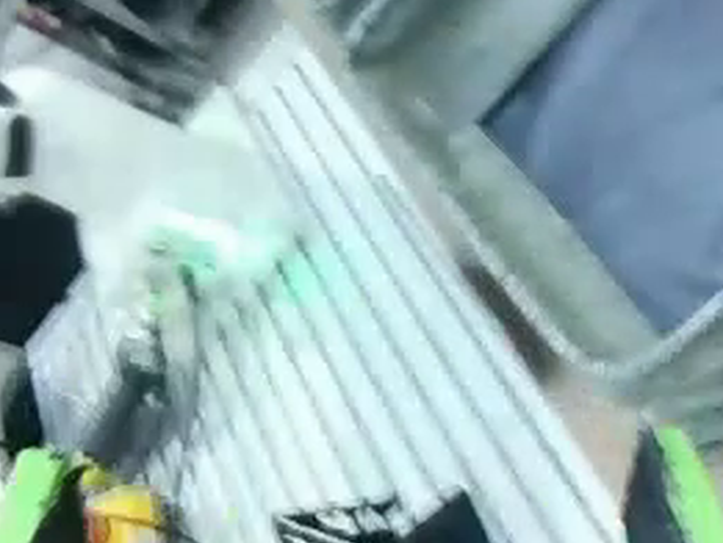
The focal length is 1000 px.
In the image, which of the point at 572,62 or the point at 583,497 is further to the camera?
the point at 583,497

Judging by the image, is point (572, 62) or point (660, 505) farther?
point (572, 62)

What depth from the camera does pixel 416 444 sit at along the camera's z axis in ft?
2.403

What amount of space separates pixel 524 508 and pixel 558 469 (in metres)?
0.035

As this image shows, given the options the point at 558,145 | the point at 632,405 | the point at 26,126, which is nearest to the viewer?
the point at 632,405

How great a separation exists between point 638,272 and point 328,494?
376mm

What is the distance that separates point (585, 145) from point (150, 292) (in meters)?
0.493

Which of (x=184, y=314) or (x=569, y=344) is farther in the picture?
(x=184, y=314)

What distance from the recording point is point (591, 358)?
0.366 meters

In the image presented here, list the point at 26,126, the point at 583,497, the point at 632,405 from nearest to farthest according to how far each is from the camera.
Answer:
the point at 632,405 < the point at 583,497 < the point at 26,126

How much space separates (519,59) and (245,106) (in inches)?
18.65

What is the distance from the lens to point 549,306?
1.319 ft

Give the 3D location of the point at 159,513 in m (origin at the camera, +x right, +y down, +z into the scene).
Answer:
(-0.181, 0.221, 0.881)

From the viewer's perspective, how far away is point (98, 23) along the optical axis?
1984mm

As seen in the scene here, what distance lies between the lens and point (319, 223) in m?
0.867

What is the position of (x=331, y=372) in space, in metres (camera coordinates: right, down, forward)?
(-0.024, 0.082, 0.810)

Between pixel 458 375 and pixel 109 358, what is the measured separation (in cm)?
38.3

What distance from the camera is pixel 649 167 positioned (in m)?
0.498

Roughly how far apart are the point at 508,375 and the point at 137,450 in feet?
1.346

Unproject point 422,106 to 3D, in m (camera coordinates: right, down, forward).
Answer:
(0.035, -0.093, 0.563)

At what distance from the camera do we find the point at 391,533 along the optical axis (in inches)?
28.23

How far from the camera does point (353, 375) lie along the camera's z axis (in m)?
0.792

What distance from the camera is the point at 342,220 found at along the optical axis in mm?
850
